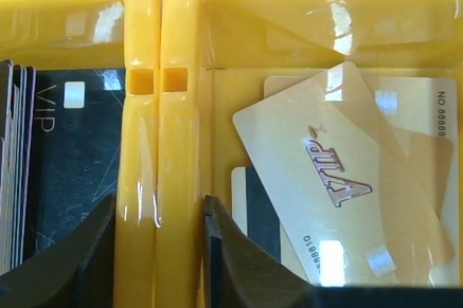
After exchanging the two side halves of this picture, would the right half contain the tan card near (350,200)?
A) no B) yes
A

Which edge of the image, right or left, is the tan card near (350,200) closer to than the gripper is?
A) left B) right
B

